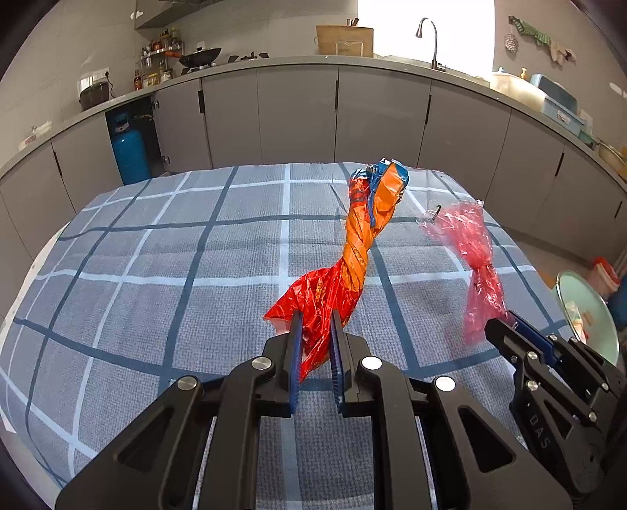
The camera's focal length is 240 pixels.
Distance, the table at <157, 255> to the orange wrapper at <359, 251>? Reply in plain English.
It comes to 25.6 cm.
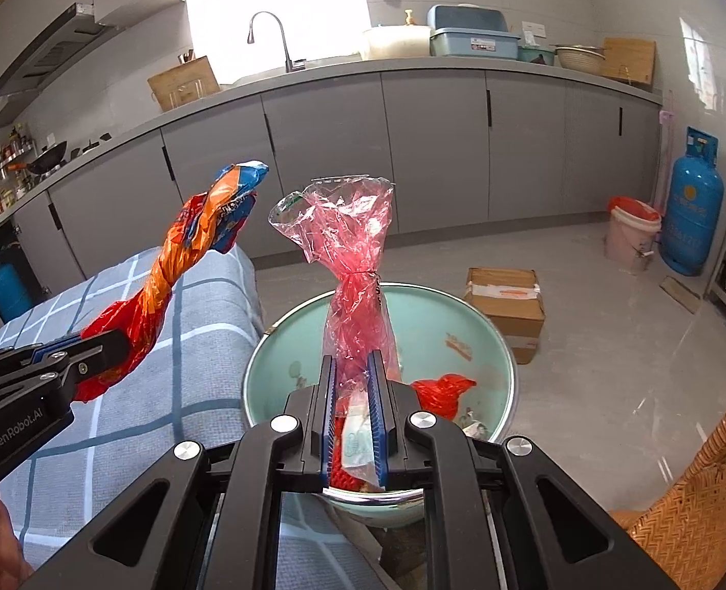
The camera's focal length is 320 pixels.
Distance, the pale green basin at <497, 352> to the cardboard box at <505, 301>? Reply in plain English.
It comes to 57.5 cm.
